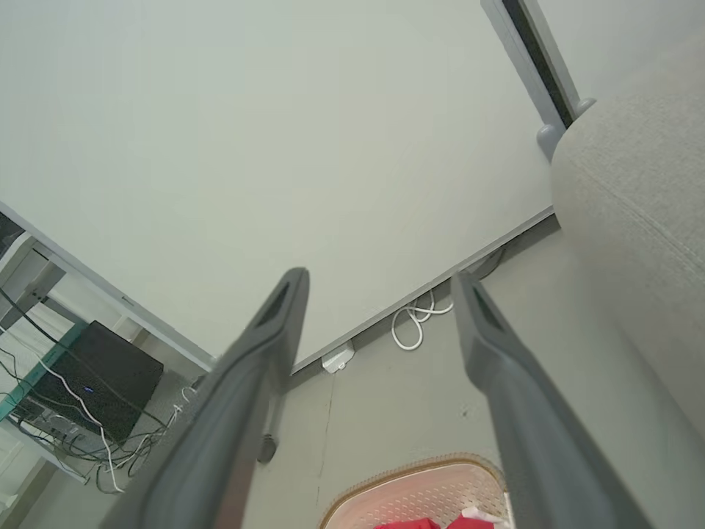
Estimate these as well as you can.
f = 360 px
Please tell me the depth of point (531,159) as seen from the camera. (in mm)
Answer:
672 mm
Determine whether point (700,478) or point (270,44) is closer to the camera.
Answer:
Point (700,478)
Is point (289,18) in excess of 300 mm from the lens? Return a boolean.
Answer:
True
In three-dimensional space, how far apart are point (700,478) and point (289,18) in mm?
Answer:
830 mm
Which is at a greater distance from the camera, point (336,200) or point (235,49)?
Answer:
Point (336,200)
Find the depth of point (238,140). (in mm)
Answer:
677 mm
